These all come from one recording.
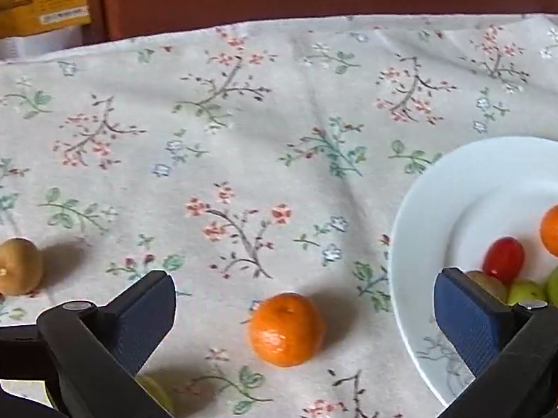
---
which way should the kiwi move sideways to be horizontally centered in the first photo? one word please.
Right.
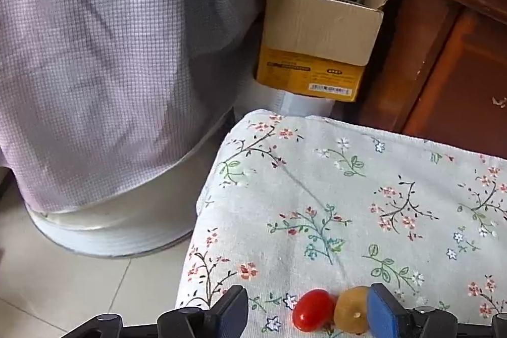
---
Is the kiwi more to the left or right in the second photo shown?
Right.
